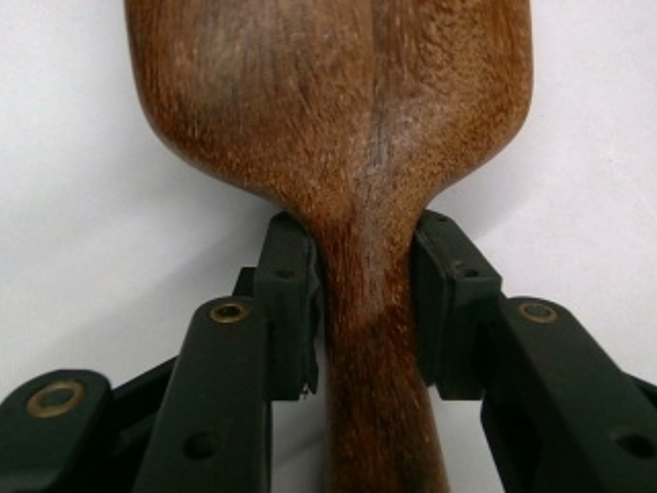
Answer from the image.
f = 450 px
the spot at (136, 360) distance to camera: 10.5 centimeters.
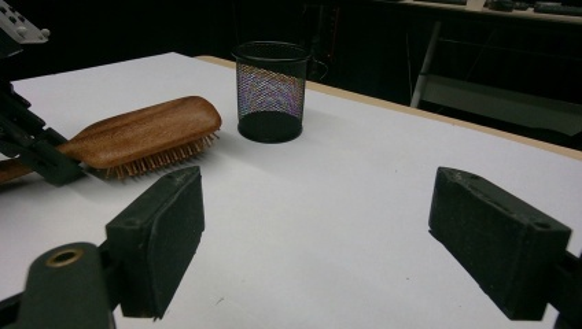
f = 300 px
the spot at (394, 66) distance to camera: 200.7 centimeters.
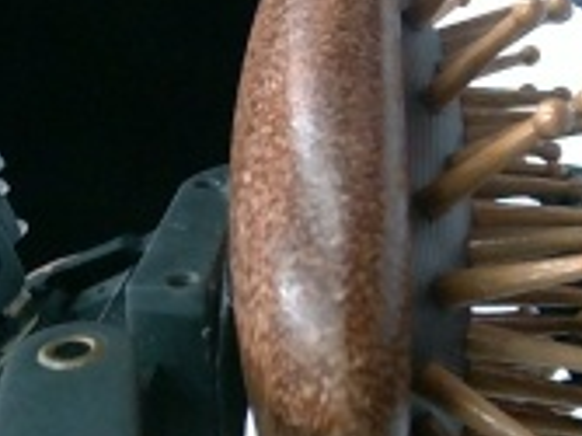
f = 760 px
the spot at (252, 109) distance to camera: 6.8 centimeters.
